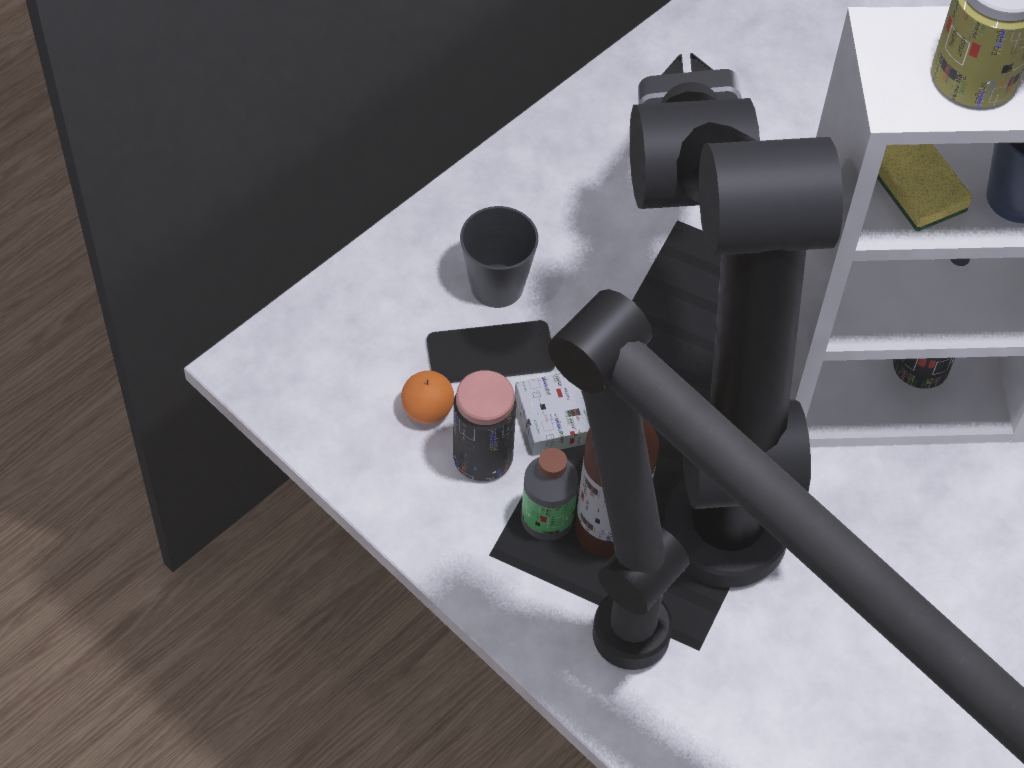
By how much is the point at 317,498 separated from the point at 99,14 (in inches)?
23.26

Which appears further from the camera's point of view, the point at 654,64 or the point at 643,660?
the point at 654,64

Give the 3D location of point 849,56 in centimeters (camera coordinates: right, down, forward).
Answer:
(31.9, -31.0, 194.3)

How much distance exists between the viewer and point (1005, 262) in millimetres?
2244

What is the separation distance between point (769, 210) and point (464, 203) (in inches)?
27.70

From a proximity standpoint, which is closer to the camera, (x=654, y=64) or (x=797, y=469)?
(x=797, y=469)

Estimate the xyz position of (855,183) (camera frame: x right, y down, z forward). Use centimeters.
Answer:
(32.3, -18.9, 193.1)

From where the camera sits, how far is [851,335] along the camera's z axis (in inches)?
86.07

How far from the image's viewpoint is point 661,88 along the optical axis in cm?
217.9

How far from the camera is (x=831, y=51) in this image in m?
2.665

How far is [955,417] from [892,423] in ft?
0.243

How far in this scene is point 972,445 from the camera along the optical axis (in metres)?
2.354

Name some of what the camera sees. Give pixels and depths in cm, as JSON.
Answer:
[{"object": "box", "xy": [552, 413], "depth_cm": 232.3}, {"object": "cup", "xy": [498, 254], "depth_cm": 245.1}]

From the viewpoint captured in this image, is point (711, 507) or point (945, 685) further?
point (711, 507)

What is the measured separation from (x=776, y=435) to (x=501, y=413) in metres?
0.305

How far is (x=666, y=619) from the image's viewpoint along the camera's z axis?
86.03 inches

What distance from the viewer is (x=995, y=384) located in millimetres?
2377

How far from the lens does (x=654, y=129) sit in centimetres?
201.1
